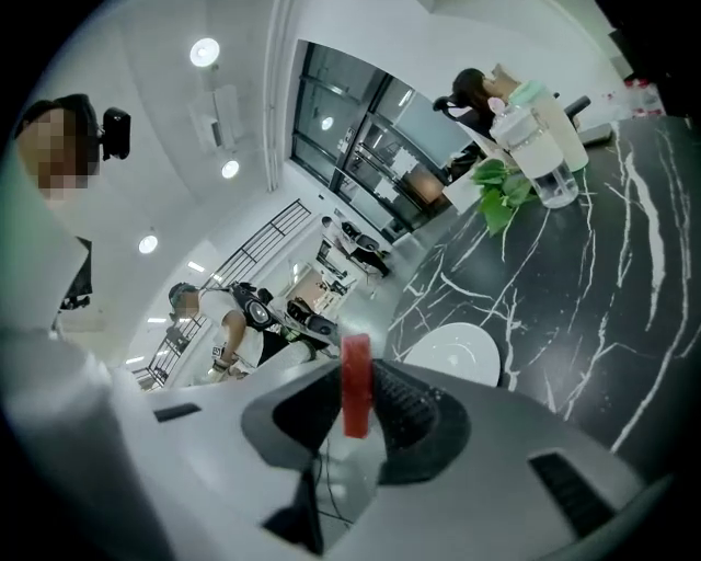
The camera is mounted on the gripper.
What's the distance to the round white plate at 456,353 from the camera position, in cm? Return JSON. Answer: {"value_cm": 19.1}
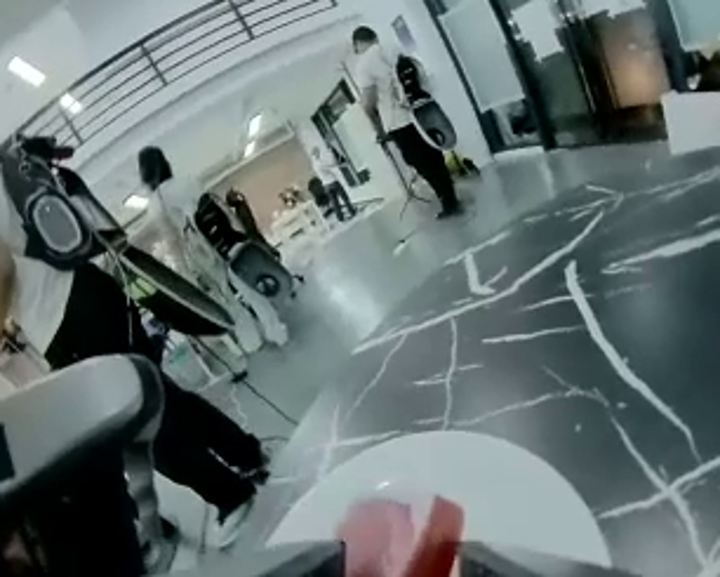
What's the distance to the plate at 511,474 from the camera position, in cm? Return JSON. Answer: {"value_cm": 12.2}
